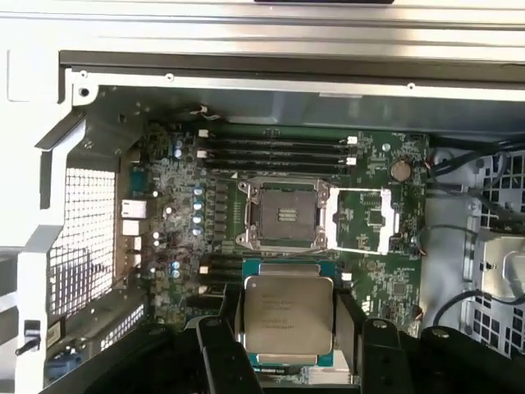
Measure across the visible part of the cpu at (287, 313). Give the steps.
Actual span ≈ 5.0 cm
Opposite edges: (285, 364), (290, 259)
Span in the image = √((290 − 285)² + (364 − 259)²) = 105 px
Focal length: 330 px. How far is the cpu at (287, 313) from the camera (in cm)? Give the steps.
Depth = focal length × actual span ÷ span in the image = 330 × 5.0 ÷ 105 = 15.7 cm
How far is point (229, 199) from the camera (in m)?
0.337
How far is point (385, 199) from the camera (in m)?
0.304
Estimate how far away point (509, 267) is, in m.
0.253
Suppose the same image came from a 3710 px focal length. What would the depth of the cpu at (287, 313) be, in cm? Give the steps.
Depth = focal length × actual span ÷ span in the image = 3710 × 5.0 ÷ 105 = 176.7 cm
